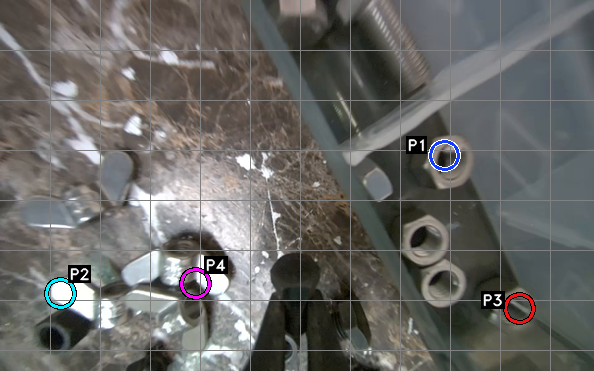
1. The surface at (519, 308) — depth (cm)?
11.4 centimetres.
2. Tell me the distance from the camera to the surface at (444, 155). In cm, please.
10.6 centimetres.
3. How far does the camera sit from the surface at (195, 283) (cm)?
12.6 centimetres.
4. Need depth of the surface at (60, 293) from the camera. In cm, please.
11.1 centimetres.
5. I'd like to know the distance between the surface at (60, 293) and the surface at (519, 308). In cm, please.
24.8 centimetres.
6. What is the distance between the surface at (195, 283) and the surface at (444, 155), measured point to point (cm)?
15.5 centimetres.
